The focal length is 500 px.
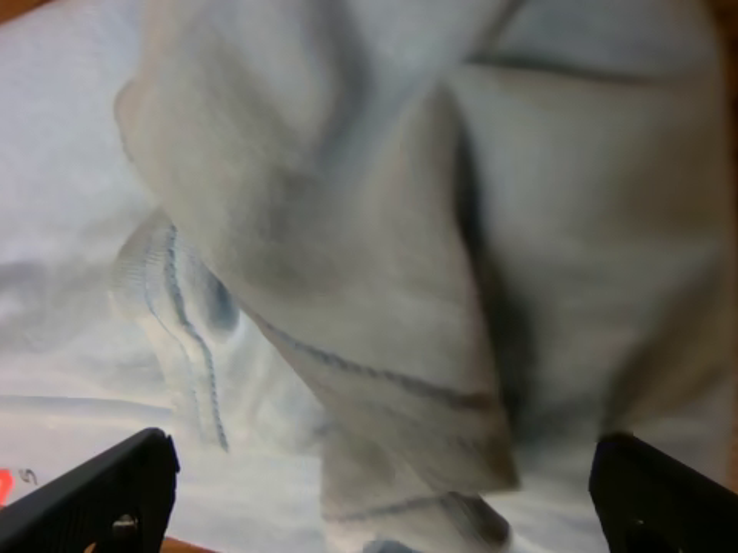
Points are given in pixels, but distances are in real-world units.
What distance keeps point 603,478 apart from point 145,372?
14.7cm

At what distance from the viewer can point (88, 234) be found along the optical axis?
6.53 inches

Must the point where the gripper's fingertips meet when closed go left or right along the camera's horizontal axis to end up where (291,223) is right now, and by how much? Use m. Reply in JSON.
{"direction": "left", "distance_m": 0.018}

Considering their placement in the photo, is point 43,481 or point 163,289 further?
point 43,481

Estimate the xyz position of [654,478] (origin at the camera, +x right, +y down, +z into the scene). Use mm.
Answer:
(43, 30, 73)

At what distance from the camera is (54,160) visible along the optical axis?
157 millimetres

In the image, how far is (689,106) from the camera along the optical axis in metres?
0.080

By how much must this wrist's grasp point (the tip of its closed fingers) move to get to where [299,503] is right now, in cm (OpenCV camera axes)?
(-2.9, 5.2, 9.5)

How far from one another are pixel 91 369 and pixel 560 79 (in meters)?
0.181

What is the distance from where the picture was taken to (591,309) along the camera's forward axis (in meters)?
0.096

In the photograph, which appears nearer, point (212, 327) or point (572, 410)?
point (572, 410)

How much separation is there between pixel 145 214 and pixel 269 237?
6.7 centimetres

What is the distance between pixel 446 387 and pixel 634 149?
54 mm

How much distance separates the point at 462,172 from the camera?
9.0cm

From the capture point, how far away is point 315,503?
0.186 metres

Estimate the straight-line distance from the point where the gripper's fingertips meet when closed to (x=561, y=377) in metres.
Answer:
0.041

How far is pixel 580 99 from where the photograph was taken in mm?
81

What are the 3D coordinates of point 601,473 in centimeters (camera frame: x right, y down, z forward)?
(4.3, 3.7, 9.1)

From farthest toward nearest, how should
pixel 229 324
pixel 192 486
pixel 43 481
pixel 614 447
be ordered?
1. pixel 43 481
2. pixel 192 486
3. pixel 229 324
4. pixel 614 447

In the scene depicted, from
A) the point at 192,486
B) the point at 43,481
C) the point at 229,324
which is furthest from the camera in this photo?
the point at 43,481

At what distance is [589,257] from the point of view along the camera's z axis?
0.298ft

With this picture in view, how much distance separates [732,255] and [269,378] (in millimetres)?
121

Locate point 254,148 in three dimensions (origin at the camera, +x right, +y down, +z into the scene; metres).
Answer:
(-0.023, -0.026, 0.101)

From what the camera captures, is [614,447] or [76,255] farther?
[76,255]

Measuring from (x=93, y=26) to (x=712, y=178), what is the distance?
145 millimetres

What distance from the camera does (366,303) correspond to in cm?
9.9

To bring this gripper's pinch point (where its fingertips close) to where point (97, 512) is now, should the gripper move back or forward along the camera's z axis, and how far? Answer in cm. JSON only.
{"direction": "back", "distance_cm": 2.3}
